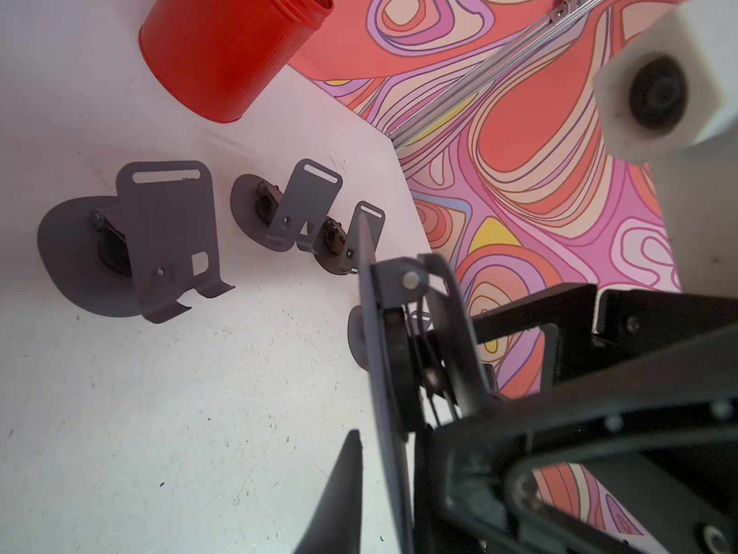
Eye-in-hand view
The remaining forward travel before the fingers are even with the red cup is 263mm.
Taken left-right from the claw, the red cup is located 141mm left.
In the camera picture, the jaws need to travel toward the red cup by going up.
